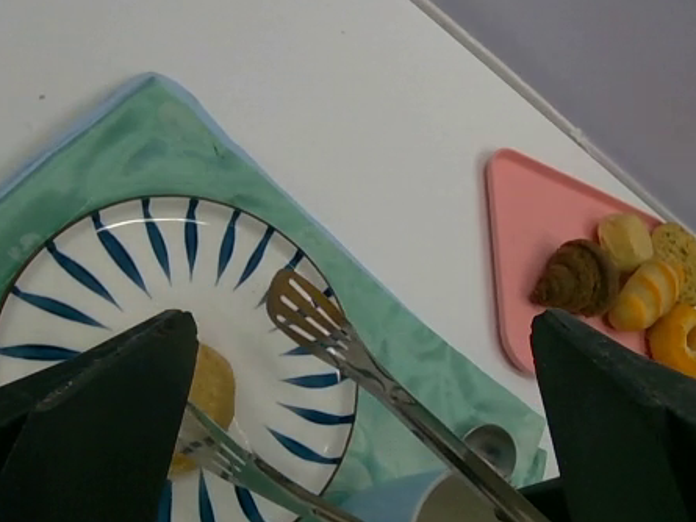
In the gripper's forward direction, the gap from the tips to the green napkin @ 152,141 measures 20.1 centimeters.
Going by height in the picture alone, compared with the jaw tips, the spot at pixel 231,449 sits lower.
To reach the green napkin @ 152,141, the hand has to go left.
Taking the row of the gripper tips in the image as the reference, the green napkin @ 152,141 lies above it.
